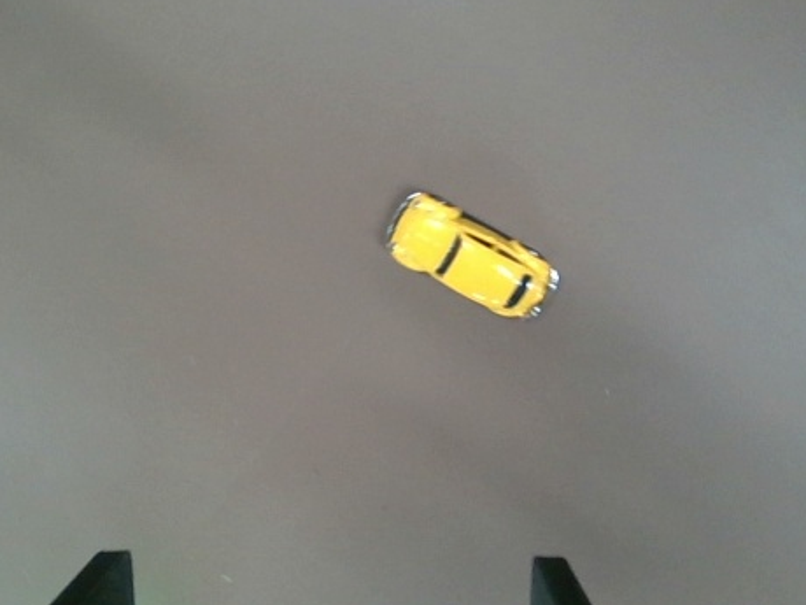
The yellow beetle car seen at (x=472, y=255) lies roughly 11.0 in from the fingertips.
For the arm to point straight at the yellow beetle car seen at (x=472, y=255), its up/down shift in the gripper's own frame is 2.8 in up.
